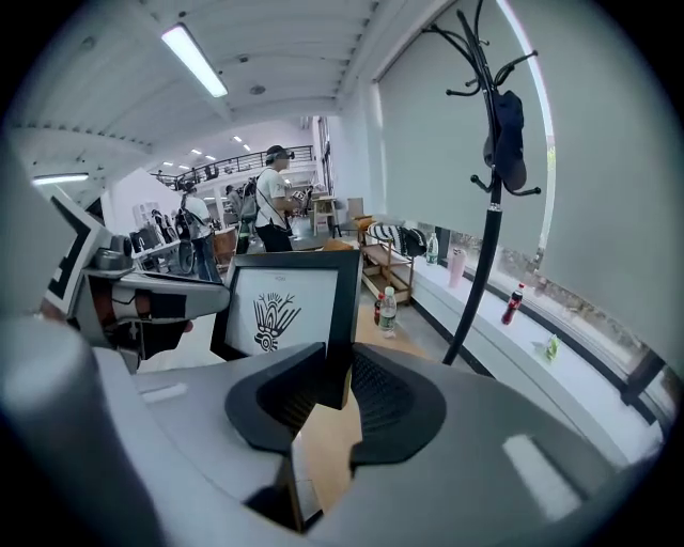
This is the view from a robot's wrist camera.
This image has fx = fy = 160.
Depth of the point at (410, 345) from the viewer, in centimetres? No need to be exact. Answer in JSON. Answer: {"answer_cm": 60}
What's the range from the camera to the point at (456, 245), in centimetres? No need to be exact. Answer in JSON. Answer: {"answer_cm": 128}
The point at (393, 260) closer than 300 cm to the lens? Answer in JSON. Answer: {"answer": true}
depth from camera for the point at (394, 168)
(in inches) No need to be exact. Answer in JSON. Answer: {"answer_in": 65}
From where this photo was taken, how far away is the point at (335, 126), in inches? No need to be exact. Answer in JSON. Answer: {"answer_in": 108}
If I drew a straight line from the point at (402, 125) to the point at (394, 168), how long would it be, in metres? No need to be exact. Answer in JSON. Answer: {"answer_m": 0.48}
